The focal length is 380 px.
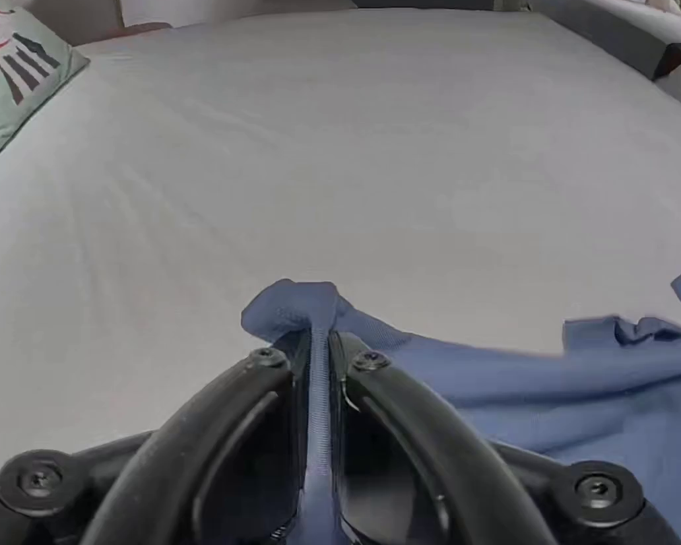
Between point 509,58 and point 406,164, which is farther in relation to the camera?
point 509,58

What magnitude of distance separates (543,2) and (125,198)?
9.271 ft

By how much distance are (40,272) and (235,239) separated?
0.227 meters

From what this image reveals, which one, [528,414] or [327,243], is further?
[327,243]

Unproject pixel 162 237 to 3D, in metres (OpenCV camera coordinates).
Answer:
(-0.185, -0.029, 0.363)

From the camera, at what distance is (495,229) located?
370 millimetres

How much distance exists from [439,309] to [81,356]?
312 mm

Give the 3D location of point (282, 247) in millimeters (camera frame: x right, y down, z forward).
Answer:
(-55, -24, 358)

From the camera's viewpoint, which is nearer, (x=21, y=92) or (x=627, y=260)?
(x=627, y=260)

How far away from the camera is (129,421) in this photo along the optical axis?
25.1 cm

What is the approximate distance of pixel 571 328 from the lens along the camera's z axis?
0.965 feet

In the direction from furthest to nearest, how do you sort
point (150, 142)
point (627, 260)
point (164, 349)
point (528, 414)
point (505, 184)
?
point (150, 142), point (505, 184), point (627, 260), point (164, 349), point (528, 414)

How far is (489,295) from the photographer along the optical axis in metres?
0.324

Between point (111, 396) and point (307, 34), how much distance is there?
0.828 m

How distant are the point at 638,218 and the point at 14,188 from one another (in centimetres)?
85.9

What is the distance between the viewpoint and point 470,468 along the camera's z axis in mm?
63

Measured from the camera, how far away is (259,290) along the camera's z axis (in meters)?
0.329

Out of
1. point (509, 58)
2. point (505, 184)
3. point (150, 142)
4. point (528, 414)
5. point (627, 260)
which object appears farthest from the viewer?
point (509, 58)

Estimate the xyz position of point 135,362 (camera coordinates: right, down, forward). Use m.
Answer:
(-0.166, 0.083, 0.280)

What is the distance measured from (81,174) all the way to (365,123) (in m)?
0.412

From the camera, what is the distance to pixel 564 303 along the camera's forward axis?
0.314m

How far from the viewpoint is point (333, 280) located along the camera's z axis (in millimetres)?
337

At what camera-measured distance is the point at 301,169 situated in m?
0.429
